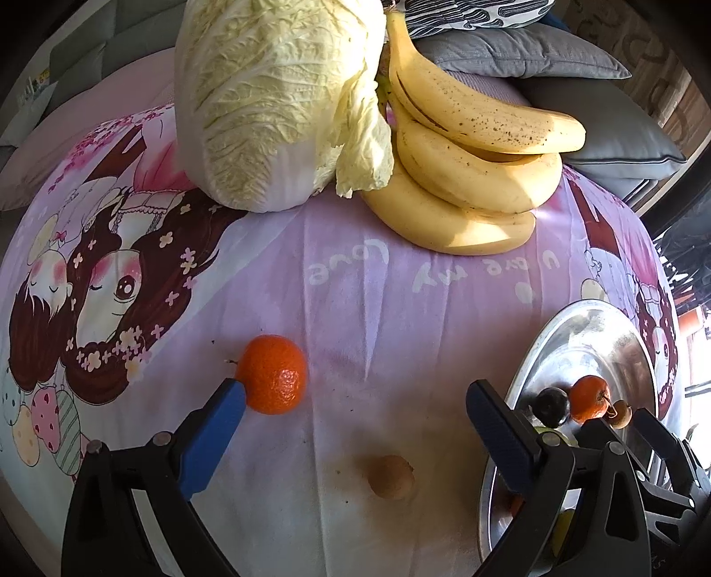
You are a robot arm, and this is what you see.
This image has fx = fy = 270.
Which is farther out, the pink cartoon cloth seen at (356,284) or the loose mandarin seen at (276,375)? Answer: The pink cartoon cloth
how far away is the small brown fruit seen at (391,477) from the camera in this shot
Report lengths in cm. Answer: 11.6 centimeters
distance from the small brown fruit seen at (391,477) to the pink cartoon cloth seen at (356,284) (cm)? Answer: 11.2 centimeters
